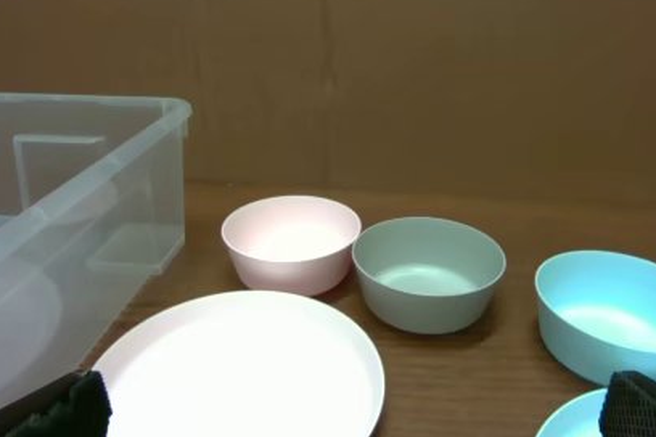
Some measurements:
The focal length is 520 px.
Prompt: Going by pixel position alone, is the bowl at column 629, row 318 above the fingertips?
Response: yes

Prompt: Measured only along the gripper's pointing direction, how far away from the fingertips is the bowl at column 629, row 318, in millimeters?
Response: 260

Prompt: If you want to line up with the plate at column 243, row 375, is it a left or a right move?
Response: left

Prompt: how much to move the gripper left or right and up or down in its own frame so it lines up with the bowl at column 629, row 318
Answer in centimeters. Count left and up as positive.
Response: (-21.6, -17.0)

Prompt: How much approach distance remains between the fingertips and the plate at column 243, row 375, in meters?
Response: 0.204

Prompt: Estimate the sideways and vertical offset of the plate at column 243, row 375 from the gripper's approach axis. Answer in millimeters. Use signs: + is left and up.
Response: (72, -177)

